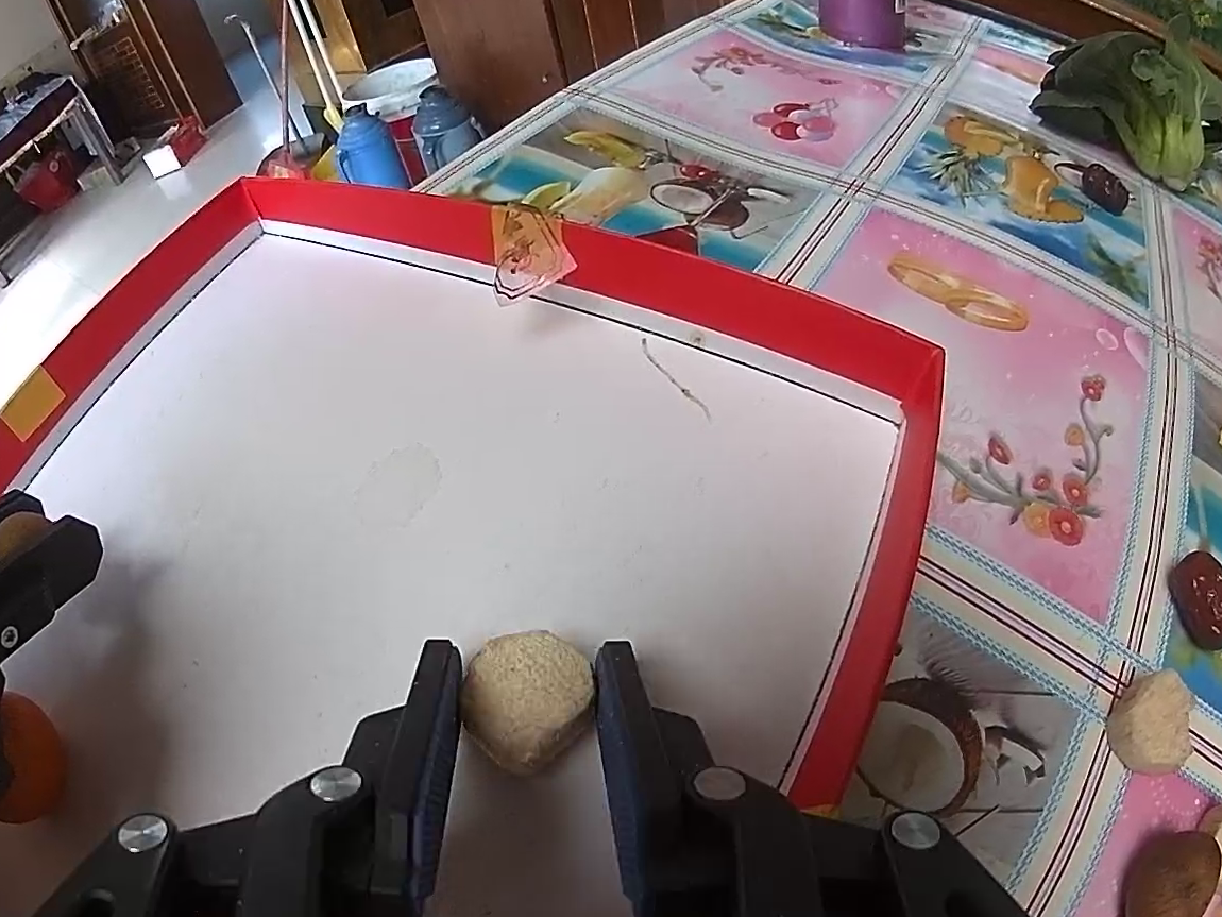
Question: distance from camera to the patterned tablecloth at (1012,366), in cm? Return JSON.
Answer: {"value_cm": 16.1}

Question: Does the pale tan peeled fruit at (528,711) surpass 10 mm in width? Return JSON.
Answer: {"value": true}

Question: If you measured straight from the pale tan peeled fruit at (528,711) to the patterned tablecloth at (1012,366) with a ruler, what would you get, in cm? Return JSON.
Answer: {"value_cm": 17.8}

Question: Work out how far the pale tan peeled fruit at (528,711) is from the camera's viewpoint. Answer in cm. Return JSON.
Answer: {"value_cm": 11.3}

